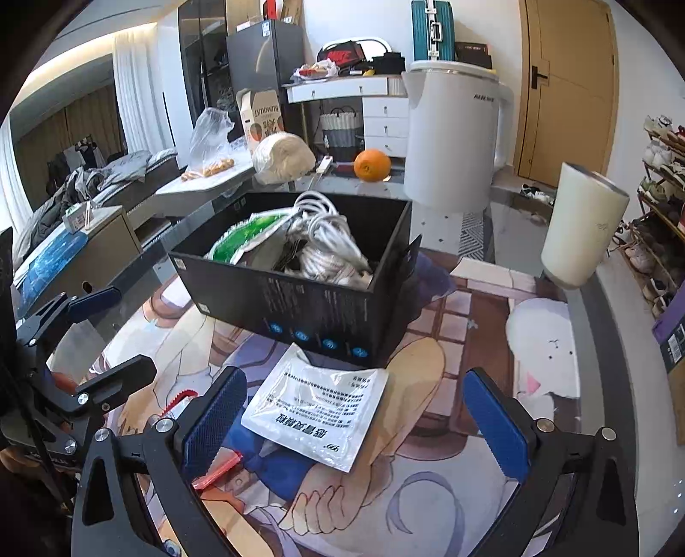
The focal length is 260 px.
Question: Give a pixel on the white sachet, and its distance along the optical axis in centimetres. Format: JSON
Answer: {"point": [317, 411], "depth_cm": 14.2}

Question: Where in the image do you see a black box, and how far from the camera (in centimetres)? Format: JSON
Answer: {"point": [308, 300], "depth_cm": 14.8}

Question: Can you see a green packet? Format: JSON
Answer: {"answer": true}

